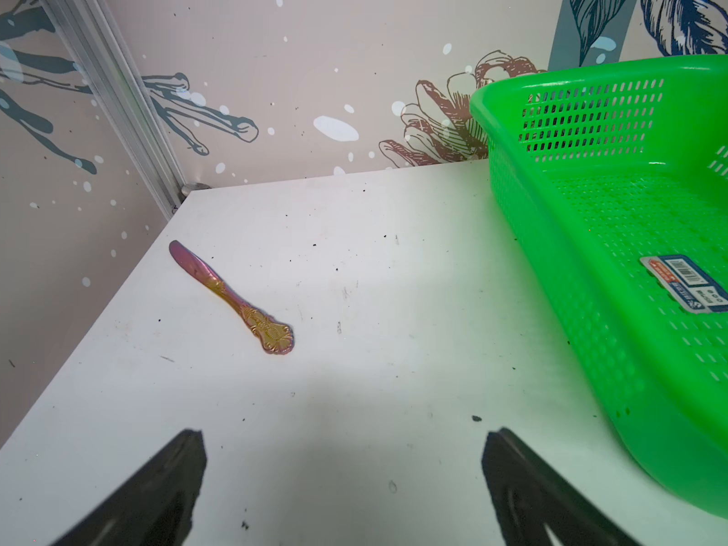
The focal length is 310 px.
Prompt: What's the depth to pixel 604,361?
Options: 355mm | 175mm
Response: 175mm

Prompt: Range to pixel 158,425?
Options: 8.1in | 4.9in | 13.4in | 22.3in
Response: 8.1in

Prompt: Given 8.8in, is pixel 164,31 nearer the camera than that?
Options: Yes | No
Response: No

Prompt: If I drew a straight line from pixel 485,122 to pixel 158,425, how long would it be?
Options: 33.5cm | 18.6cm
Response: 33.5cm

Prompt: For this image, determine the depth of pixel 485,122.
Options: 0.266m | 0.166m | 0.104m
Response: 0.266m

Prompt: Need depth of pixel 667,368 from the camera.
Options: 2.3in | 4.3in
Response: 4.3in

